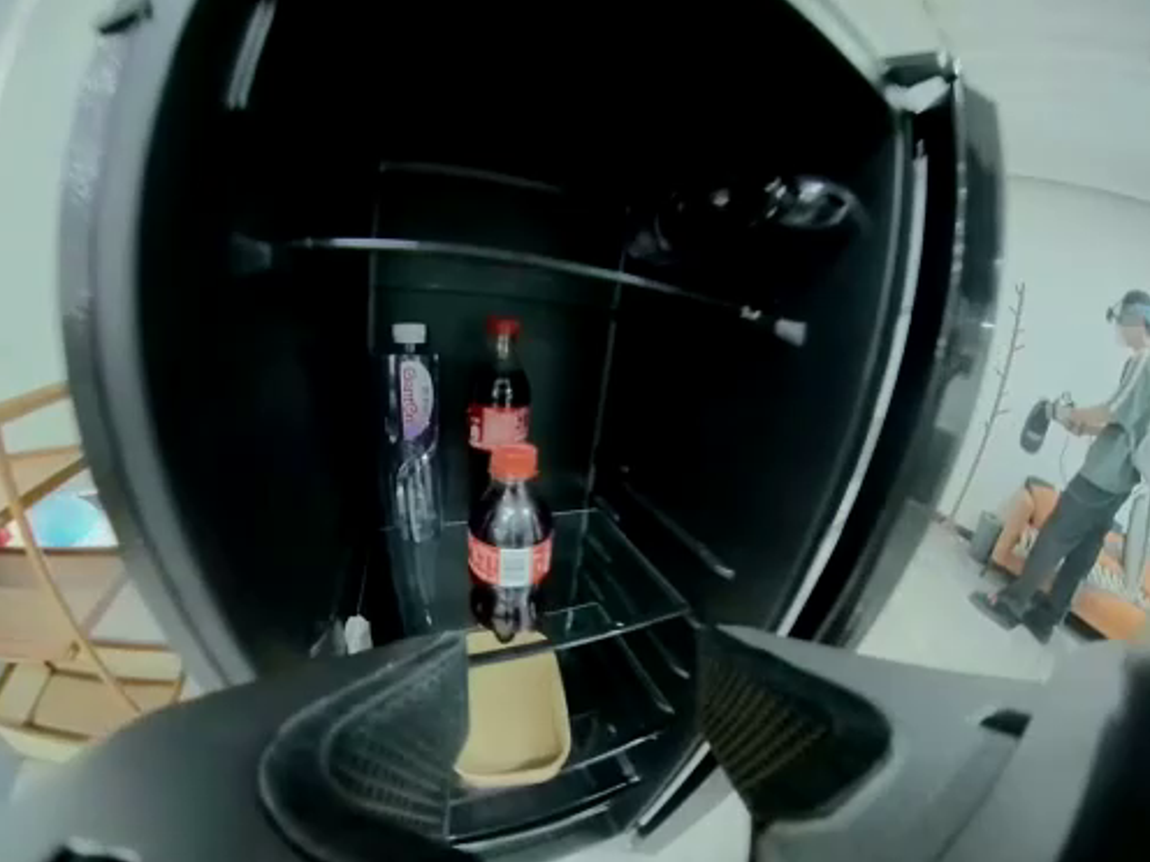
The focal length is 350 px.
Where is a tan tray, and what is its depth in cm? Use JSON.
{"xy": [520, 742], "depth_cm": 29.0}
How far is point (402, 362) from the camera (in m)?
0.30
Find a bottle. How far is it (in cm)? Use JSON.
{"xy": [508, 541], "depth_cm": 22.3}
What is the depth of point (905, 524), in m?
0.18
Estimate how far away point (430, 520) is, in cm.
37.6
